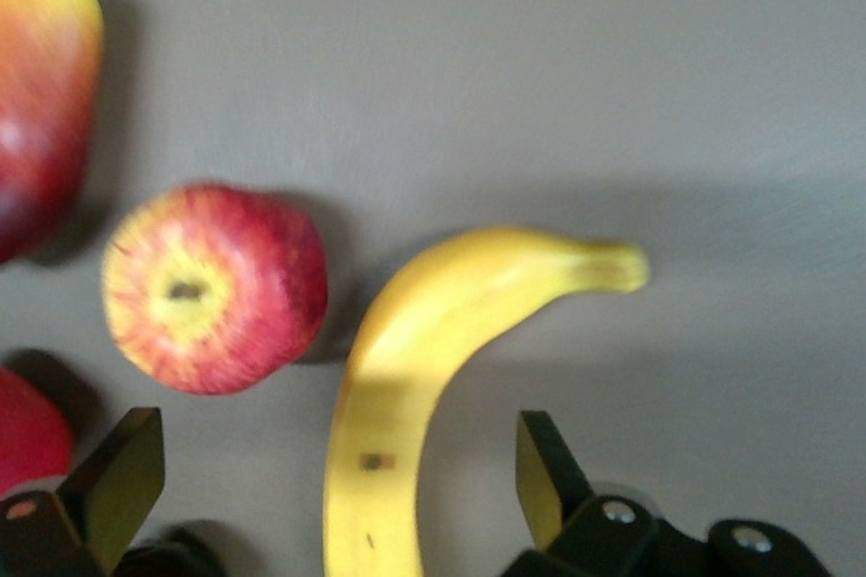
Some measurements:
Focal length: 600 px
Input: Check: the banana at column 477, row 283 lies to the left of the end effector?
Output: nope
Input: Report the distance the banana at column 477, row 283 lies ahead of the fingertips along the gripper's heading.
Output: 35 mm
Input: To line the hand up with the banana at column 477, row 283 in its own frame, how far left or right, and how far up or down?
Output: 43 mm to the right / 38 mm up
